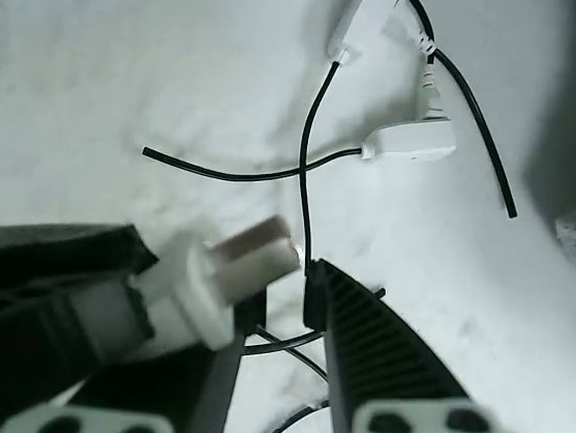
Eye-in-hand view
more distant: the surface at (146, 107) or the surface at (558, 277): The surface at (558, 277)
the surface at (260, 7) depth: 11.4 inches
the surface at (458, 278) z-depth: 12.4 inches
depth of the surface at (487, 209): 12.7 inches
the surface at (487, 209) / the surface at (468, 278) distance: 1.9 inches
